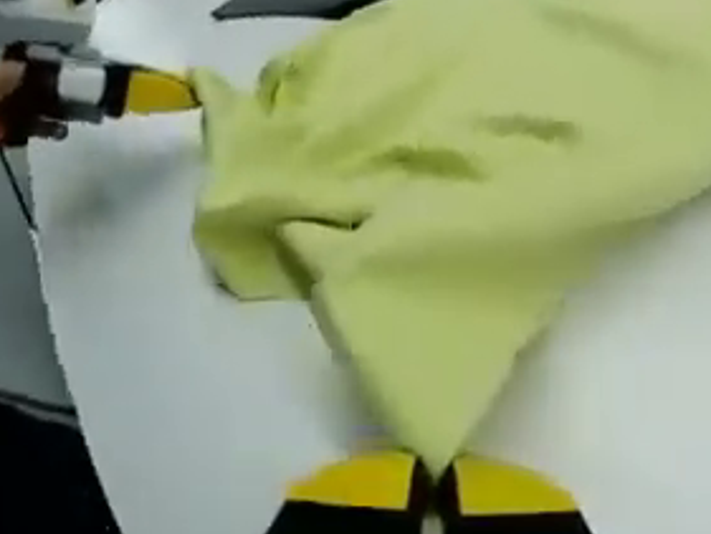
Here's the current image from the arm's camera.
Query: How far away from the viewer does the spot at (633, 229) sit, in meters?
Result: 0.162 m.
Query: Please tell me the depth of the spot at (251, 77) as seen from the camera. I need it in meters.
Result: 0.389 m.
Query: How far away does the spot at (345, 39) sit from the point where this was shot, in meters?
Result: 0.343 m.
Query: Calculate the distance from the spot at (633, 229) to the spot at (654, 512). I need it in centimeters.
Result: 9.5 cm.
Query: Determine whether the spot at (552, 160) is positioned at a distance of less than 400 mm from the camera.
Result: Yes.
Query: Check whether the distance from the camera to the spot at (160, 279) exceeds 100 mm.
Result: Yes.
